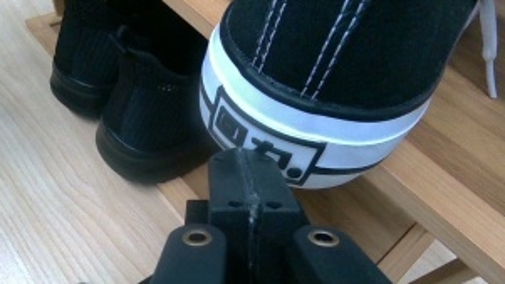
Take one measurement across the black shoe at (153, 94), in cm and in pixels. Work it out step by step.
Real size: about 11.6 cm
Edges: (152, 38), (156, 181)
Size in the image = sqrt((156 - 152)^2 + (181 - 38)^2) = 143 px
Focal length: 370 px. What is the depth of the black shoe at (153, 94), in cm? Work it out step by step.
Distance from the camera = focal length * real size / size in the image = 370 * 11.6 / 143 = 30.0 cm
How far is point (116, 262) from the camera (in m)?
0.29
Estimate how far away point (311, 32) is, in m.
0.11
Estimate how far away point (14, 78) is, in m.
0.39
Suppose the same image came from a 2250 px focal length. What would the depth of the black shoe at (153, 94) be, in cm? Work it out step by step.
Distance from the camera = focal length * real size / size in the image = 2250 * 11.6 / 143 = 182.5 cm
